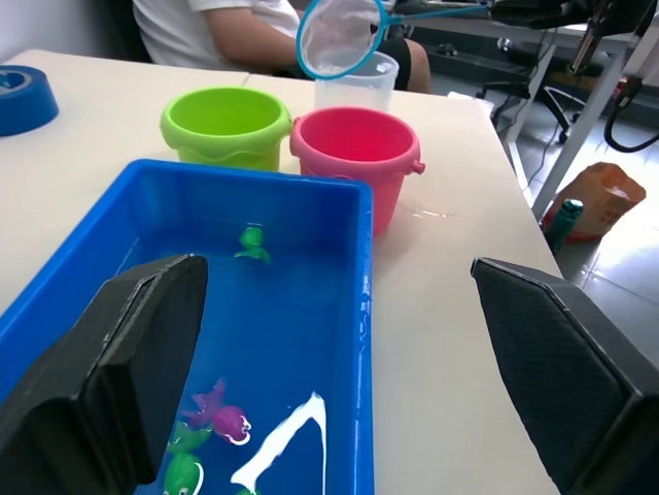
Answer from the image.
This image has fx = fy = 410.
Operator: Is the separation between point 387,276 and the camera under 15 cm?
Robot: No.
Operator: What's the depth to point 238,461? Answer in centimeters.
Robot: 21.8 cm.
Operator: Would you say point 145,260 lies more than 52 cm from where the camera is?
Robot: No.
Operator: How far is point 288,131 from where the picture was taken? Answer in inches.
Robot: 14.6 in.
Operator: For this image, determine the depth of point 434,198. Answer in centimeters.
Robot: 45.9 cm.
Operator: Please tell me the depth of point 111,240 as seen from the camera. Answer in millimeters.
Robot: 289 mm.
